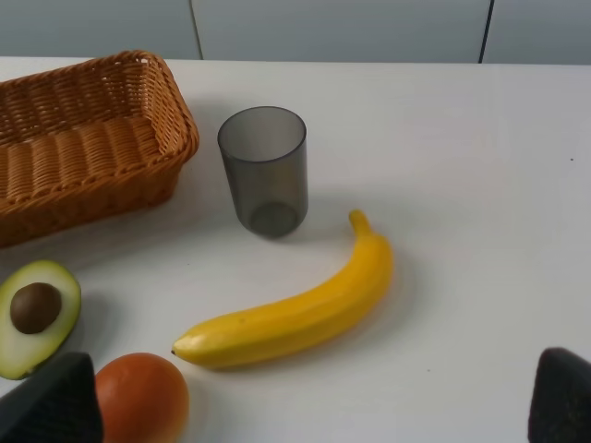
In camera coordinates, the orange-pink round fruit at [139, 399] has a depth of 34 cm.
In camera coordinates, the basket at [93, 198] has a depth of 47 cm.
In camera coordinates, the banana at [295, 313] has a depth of 40 cm.
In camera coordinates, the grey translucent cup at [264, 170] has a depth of 42 cm.
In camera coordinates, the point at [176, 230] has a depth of 50 cm.
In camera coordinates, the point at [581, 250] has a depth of 46 cm.
